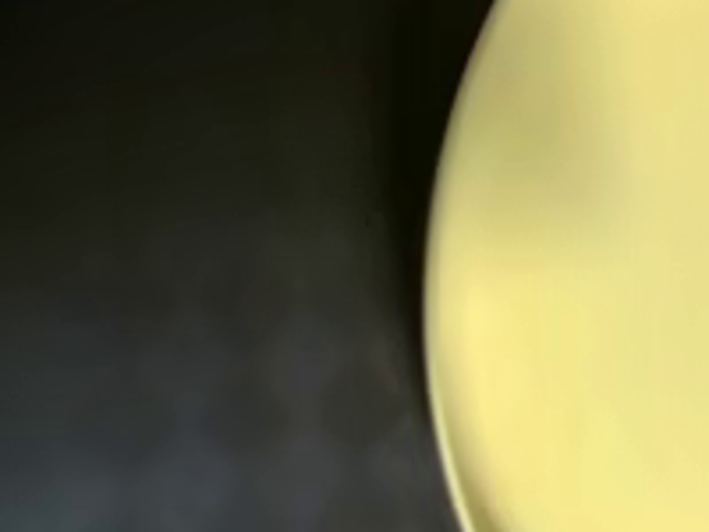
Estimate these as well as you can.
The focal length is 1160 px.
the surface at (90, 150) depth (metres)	0.167
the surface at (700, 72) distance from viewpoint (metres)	0.197
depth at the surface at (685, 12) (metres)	0.195
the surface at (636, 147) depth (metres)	0.193
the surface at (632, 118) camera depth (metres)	0.193
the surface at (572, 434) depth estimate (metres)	0.192
